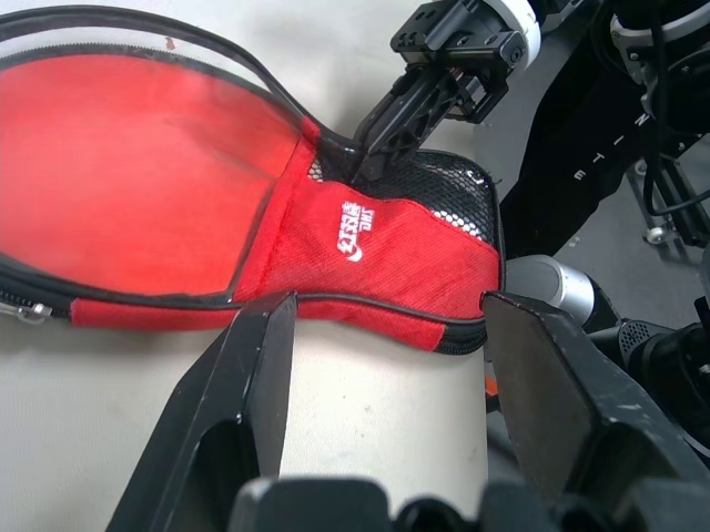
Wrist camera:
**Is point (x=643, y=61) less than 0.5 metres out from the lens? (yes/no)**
yes

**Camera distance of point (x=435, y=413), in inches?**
7.5 inches

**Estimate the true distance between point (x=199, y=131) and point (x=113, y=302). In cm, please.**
10.6 centimetres

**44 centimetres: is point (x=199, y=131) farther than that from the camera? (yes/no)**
no

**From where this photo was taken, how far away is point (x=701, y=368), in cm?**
25.6 centimetres

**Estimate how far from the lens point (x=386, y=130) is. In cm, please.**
22.5 centimetres

